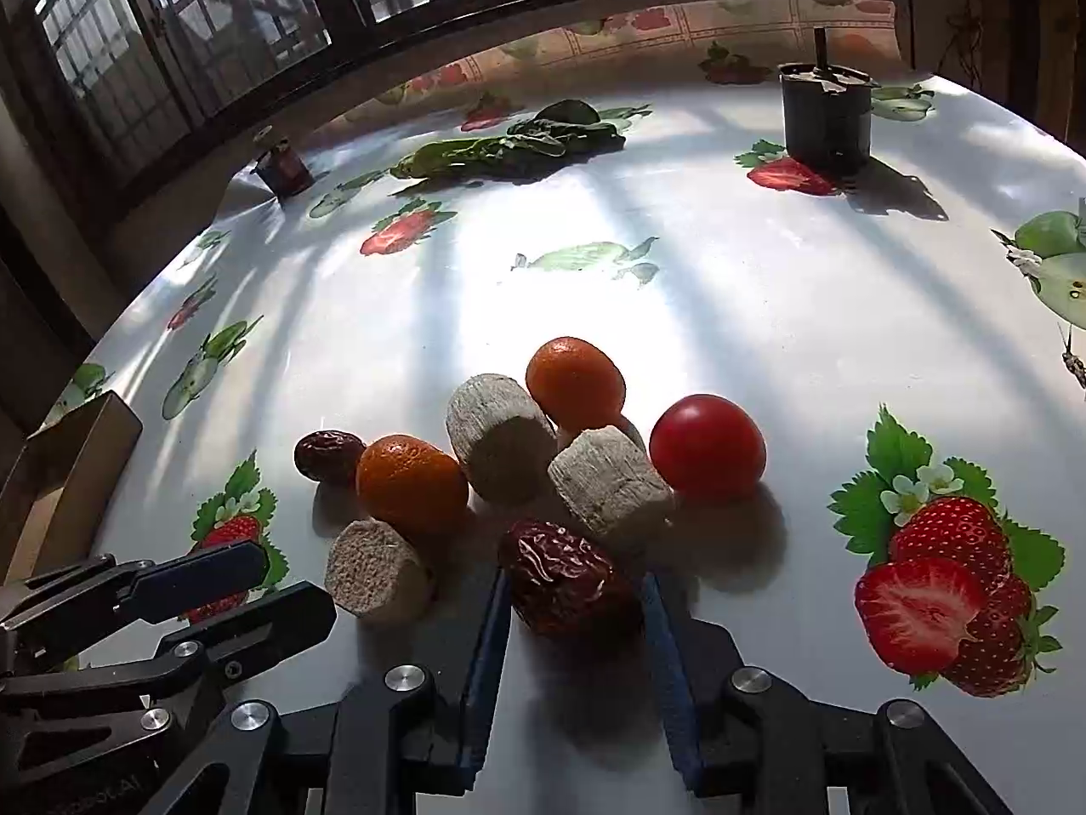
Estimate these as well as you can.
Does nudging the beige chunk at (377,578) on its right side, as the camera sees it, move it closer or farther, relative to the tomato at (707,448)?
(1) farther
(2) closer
(1)
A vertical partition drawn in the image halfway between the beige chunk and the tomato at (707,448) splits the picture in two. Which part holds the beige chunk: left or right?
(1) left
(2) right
(1)
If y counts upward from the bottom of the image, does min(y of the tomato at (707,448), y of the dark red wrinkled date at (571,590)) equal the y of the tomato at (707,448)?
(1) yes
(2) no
(2)
